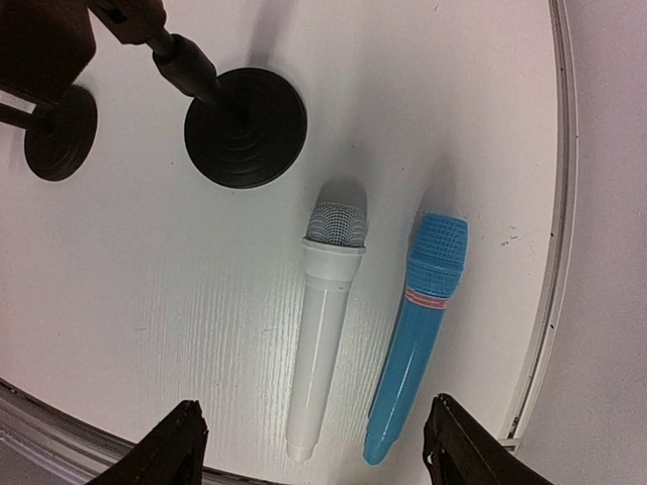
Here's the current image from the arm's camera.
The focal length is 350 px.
Measured from the camera, pixel (88, 314) is 0.311 m away.
Pixel (427, 62) has a depth from the camera of 0.281 m.
Along the camera's viewing axis, pixel (486, 326) is 0.290 m out.
From the lens, pixel (448, 209) is about 0.287 m away.
Along the camera's viewing axis, pixel (525, 190) is 0.282 m out.
Measured from the camera, pixel (528, 95) is 0.277 m away.
Pixel (207, 463) appears at a camera distance of 0.313 m.
